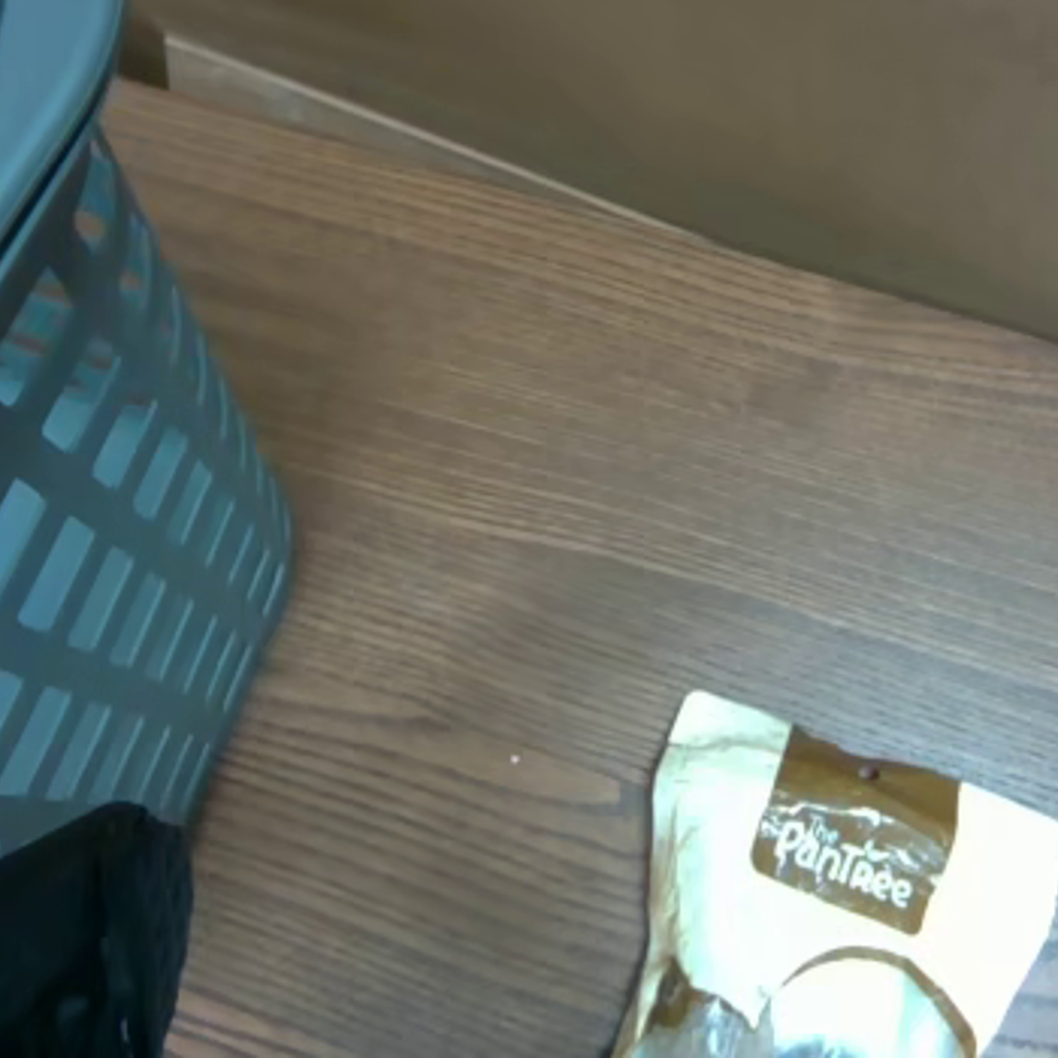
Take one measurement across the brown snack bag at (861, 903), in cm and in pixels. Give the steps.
Real span ≈ 14.8 cm
Opposite edges: (651, 873), (1046, 930)
Span in the image = √((1046 - 651)² + (930 - 873)²) = 399 px
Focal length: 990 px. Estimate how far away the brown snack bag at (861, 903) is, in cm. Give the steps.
Distance = focal length · real span / span in the image = 990 · 14.8 / 399 = 36.7 cm
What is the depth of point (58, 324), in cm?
19.4
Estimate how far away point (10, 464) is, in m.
0.191
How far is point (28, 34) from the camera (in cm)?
16.3
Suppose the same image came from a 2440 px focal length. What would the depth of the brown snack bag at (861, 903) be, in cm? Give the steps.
Distance = focal length · real span / span in the image = 2440 · 14.8 / 399 = 90.5 cm
